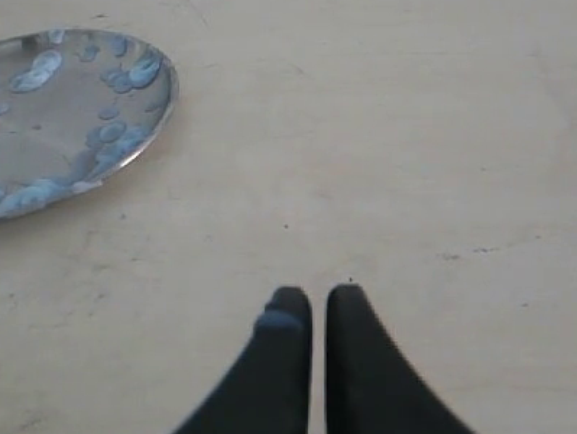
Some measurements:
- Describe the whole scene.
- A shiny metal plate with blue patches sits partly in view at the upper left of a pale, worn surface. Two dark gripper fingers reach in from the bottom of the photo. The rest of the surface is empty apart from small dark specks and scuffs.
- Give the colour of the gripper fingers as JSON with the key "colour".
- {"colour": "black"}
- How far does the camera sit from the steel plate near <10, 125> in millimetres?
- 476 mm.
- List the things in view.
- metal plate, pale tabletop, dark gripper fingers
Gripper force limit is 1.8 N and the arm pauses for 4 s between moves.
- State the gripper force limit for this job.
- The gripper force limit is 1.8 N.
